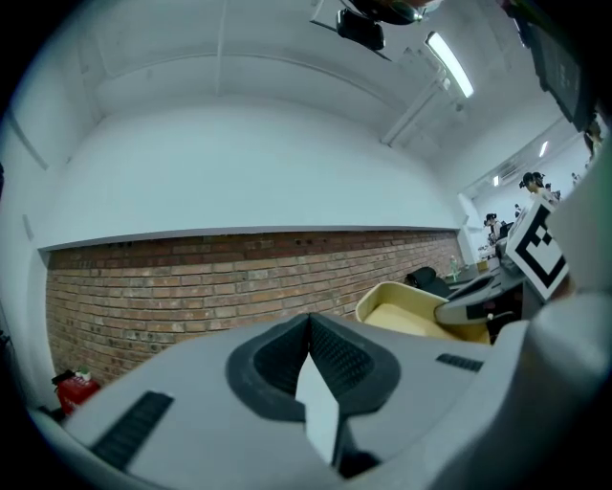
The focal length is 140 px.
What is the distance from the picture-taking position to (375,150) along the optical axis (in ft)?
4.735

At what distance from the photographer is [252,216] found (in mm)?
688

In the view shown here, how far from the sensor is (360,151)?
4.239 ft

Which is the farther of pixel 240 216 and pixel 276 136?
pixel 276 136

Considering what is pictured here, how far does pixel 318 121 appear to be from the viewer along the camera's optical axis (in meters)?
1.244

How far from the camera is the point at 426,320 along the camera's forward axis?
0.163 m

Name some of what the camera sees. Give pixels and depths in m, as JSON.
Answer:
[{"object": "container", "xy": [407, 307], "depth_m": 0.186}]

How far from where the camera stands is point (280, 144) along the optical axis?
3.028ft

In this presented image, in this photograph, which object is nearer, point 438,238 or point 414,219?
point 414,219

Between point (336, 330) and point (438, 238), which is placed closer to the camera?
point (336, 330)

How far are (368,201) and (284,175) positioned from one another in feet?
2.156

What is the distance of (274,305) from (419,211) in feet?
5.551

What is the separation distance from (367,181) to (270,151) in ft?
2.707

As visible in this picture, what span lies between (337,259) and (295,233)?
1.074ft

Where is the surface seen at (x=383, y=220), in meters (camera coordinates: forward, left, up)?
(1.038, -0.600, 0.186)

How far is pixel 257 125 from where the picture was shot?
922 mm

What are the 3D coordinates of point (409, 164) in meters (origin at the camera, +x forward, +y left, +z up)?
(1.779, -1.586, 1.242)

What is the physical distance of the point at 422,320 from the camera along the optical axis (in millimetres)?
168
